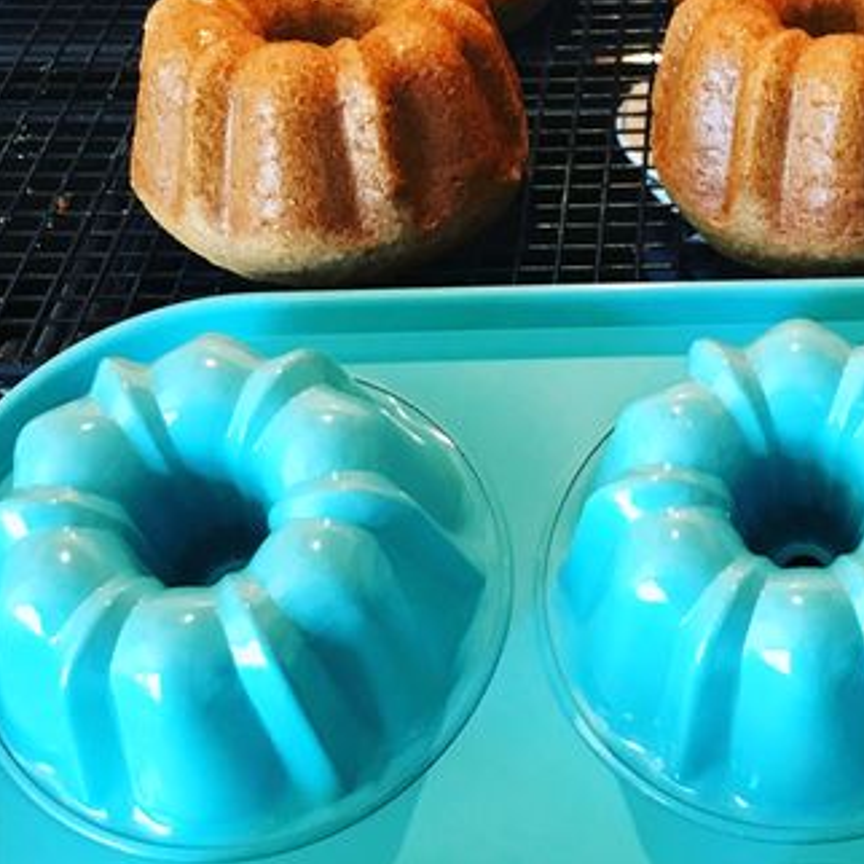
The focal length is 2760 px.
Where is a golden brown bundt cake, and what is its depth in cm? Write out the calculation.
Pixel: (326, 111)
Opposite edges: (138, 127), (519, 95)
Size in the image = √((519 − 138)² + (127 − 95)²) = 382 px
True size ≈ 8.6 cm
Depth = focal length × true size ÷ size in the image = 2760 × 8.6 ÷ 382 = 62.1 cm
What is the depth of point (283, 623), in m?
0.507
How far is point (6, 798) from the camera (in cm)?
52.3
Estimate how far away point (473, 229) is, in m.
0.639
